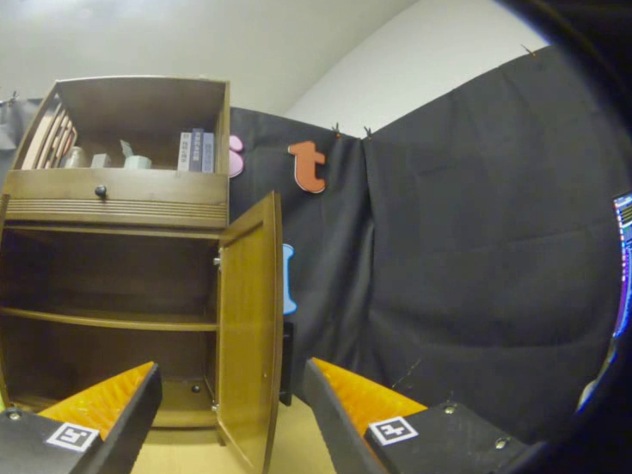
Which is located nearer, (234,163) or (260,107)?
(234,163)

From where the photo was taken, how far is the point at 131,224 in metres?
0.438

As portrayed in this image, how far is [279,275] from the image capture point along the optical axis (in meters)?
0.302

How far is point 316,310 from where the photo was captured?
1005 mm

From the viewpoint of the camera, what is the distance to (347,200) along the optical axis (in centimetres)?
119.4

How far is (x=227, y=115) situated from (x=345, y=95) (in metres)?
1.364

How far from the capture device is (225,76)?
179.7cm

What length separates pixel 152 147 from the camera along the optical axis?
743mm

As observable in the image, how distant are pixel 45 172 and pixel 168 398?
703 mm

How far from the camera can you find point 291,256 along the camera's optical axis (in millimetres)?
998

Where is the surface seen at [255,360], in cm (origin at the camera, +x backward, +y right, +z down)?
(-31.8, -6.9, 18.3)

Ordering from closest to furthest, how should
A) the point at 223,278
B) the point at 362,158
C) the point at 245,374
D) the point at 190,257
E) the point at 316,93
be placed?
the point at 245,374
the point at 223,278
the point at 190,257
the point at 362,158
the point at 316,93

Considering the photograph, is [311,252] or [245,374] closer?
[245,374]

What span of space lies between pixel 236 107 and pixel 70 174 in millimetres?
828

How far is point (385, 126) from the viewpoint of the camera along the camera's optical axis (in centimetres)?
126.4

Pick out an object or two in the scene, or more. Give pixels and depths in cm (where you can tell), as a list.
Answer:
- lit screen [627,262]
- wooden shoe cabinet [114,193]: 42.1 cm

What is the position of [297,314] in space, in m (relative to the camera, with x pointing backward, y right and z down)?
(-0.958, -0.058, 0.315)

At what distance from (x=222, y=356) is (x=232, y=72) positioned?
2.240 m
